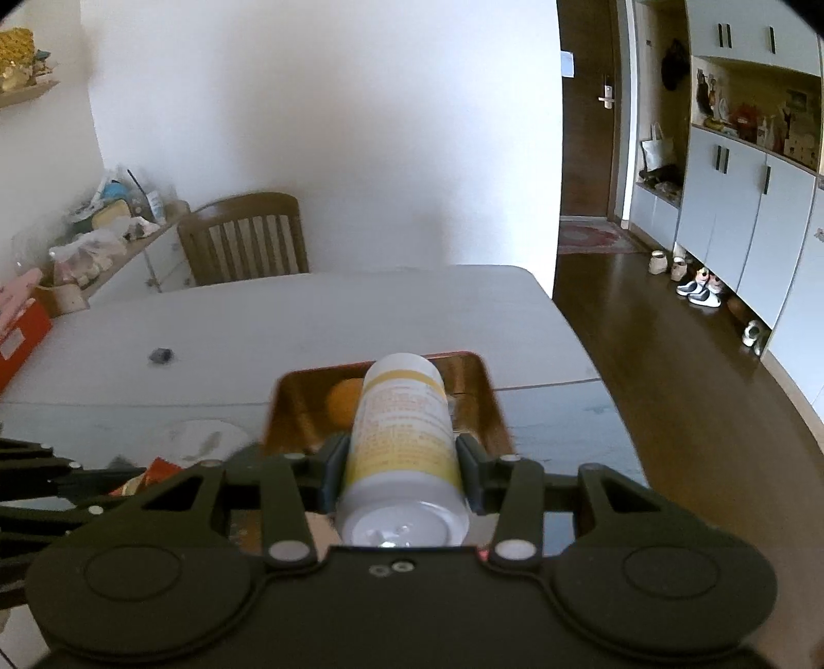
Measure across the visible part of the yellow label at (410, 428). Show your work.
Actual size ≈ 3.5 cm
Edge pixels: (354, 427), (451, 430)
Apparent size = √((451 − 354)² + (430 − 427)²) = 97 px
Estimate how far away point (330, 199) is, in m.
1.160
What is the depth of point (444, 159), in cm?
108.2
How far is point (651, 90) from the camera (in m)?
1.817
